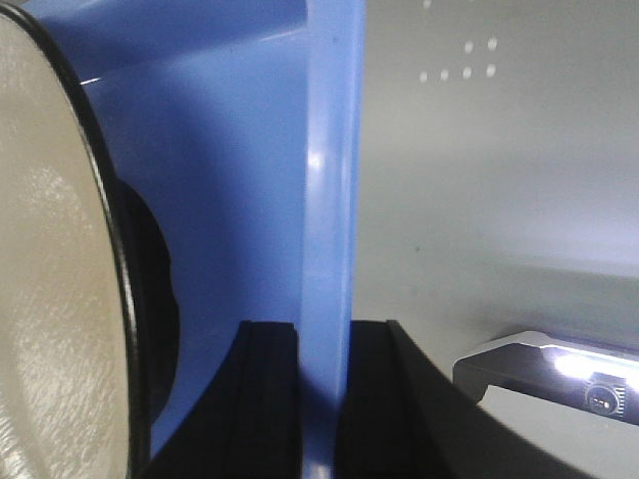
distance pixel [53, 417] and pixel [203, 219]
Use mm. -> 87 mm
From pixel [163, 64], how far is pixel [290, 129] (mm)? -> 56 mm
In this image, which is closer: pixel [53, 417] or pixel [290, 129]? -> pixel [290, 129]
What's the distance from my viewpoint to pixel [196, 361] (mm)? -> 178 mm
